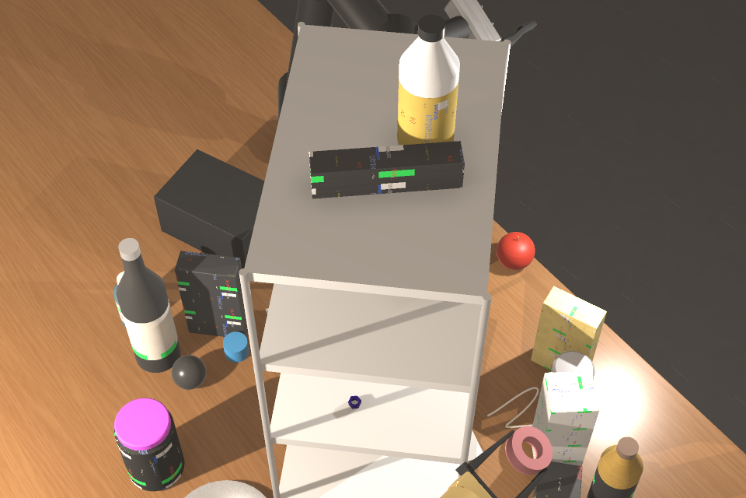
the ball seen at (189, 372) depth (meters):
1.89
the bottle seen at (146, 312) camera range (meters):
1.81
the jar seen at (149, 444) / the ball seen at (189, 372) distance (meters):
0.20
